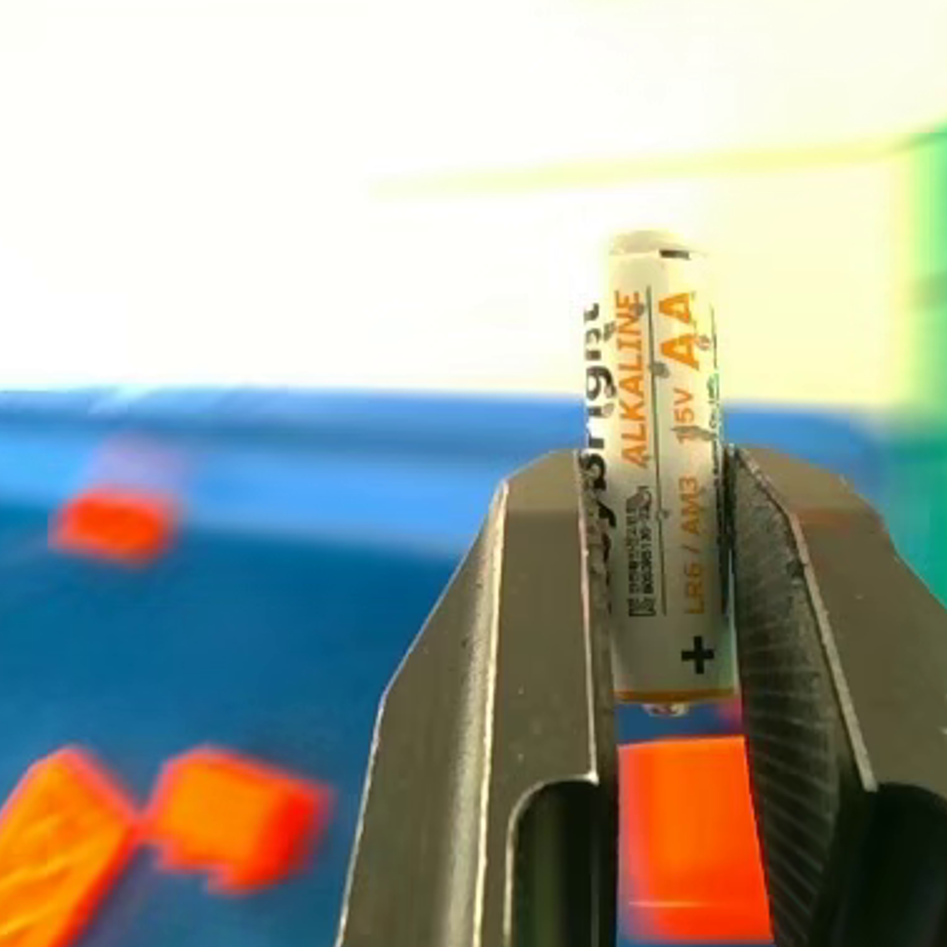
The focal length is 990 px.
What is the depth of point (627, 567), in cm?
9.0
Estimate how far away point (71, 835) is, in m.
0.228
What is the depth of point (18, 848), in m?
0.231
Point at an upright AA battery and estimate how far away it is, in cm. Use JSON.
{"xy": [652, 351], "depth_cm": 9.4}
